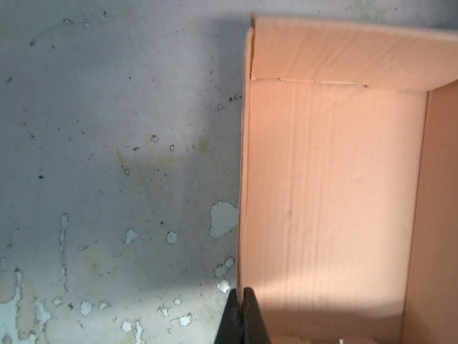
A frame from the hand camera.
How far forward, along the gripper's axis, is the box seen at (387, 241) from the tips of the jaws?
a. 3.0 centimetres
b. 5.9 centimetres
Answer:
a. 3.0 centimetres
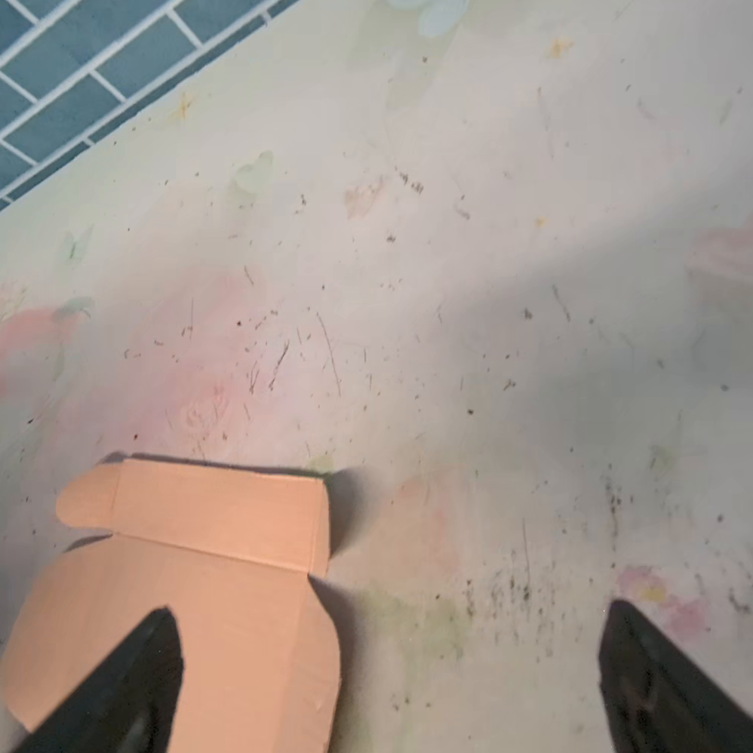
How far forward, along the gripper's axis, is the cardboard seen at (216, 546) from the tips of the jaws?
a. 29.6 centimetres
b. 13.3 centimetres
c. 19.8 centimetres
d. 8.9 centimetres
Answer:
b. 13.3 centimetres
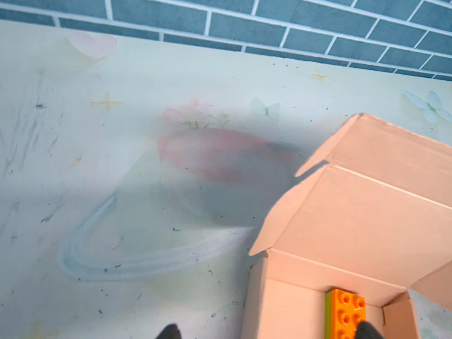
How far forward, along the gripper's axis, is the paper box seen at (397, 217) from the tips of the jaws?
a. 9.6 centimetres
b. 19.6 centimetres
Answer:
a. 9.6 centimetres
